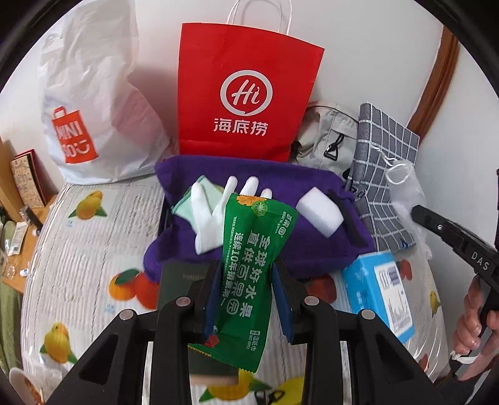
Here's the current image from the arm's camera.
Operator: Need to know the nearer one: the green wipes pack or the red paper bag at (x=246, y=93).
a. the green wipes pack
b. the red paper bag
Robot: a
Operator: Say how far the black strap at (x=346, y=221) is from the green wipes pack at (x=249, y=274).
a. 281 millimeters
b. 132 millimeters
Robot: a
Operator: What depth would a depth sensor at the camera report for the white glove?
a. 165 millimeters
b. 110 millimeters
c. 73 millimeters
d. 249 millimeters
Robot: d
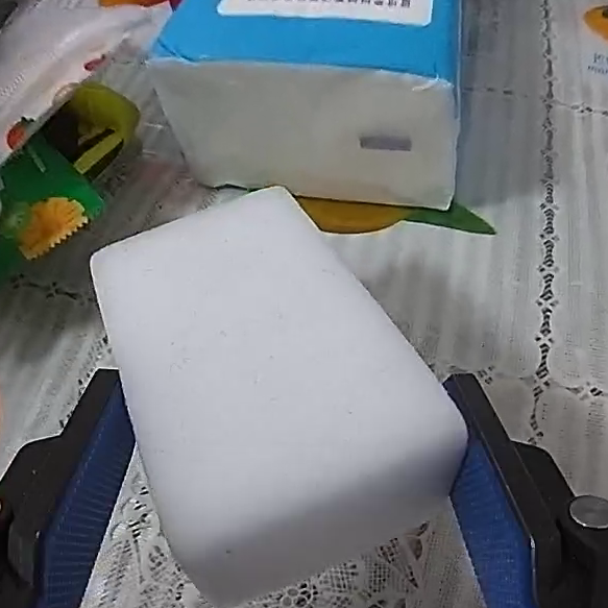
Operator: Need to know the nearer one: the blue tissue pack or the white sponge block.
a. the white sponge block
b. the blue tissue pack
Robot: a
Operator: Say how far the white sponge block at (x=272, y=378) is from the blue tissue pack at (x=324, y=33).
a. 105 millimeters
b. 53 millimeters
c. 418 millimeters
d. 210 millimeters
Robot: a
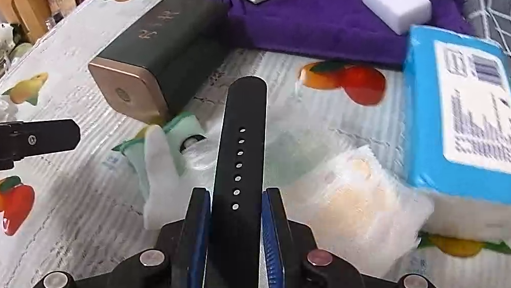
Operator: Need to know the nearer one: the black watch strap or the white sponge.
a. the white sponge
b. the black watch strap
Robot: b
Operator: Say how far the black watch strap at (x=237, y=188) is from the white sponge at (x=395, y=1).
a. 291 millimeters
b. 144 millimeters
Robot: a
